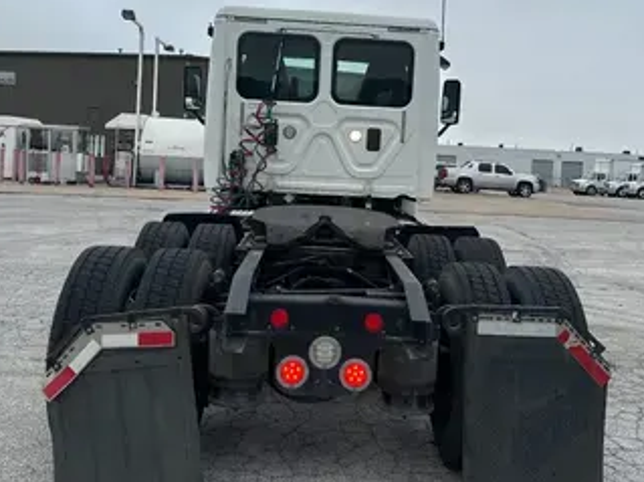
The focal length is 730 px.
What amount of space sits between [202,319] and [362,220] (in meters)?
1.43

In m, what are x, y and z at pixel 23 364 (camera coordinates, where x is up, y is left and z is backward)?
(-0.88, 2.17, -5.45)

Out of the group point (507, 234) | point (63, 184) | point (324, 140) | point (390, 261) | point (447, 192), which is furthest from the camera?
point (447, 192)

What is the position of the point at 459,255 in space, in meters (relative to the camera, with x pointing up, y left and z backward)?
(-0.09, -0.95, -5.01)

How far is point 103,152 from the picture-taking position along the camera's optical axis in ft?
97.7

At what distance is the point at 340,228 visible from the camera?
426 cm

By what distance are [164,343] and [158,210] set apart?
16.3 meters

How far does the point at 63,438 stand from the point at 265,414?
5.40ft

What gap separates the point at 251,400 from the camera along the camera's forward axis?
351 centimetres

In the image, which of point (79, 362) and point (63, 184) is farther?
point (63, 184)

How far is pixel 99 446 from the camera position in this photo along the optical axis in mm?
3228

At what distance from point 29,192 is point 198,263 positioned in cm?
2257

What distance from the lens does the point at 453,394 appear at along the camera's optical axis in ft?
11.9

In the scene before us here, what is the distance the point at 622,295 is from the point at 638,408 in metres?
4.91

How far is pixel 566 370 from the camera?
3261 millimetres

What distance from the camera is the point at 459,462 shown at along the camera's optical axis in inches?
148

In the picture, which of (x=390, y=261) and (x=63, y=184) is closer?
(x=390, y=261)

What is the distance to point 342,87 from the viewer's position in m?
5.18

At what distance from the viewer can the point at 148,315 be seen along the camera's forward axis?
3218 mm

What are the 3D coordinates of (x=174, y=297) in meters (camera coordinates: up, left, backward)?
(-0.26, 0.71, -3.57)

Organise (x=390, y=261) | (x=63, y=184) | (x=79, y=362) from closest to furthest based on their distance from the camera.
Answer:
(x=79, y=362)
(x=390, y=261)
(x=63, y=184)

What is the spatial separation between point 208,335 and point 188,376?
0.26 metres

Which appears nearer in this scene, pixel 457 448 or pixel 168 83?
pixel 457 448
